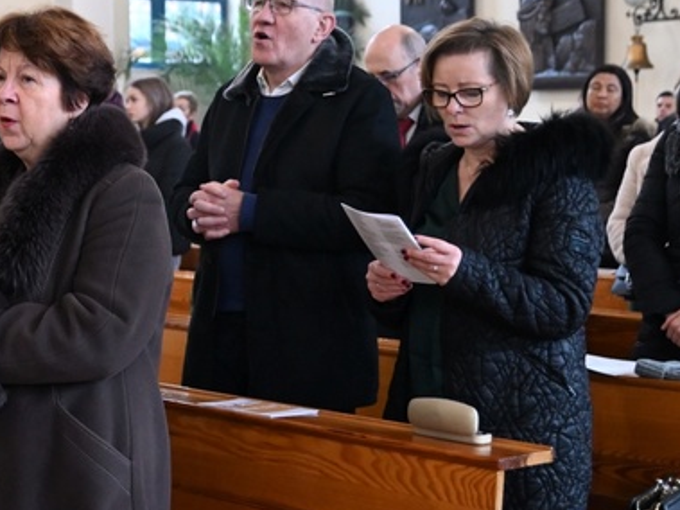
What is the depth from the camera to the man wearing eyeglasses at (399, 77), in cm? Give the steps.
Opposite edges: (370, 38), (415, 134)
Real span parallel to the image plane ≈ 31.2 cm
Span in the image = √((415 - 370)² + (134 - 38)²) = 106 px
Focal length ≈ 1510 px
Distance = focal length × real span / span in the image = 1510 × 31.2 / 106 = 444.5 cm
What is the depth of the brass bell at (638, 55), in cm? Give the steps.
Opposite edges: (633, 34), (644, 69)
Real span parallel to the image plane ≈ 29.8 cm
Span in the image = √((644 - 633)² + (69 - 34)²) = 37 px
Distance = focal length × real span / span in the image = 1510 × 29.8 / 37 = 1216.2 cm
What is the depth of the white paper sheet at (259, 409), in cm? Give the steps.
Opposite edges: (200, 404), (319, 411)
Real span parallel to the image plane ≈ 24.0 cm
Span in the image = √((319 - 200)² + (411 - 404)²) = 119 px
Distance = focal length × real span / span in the image = 1510 × 24.0 / 119 = 304.5 cm
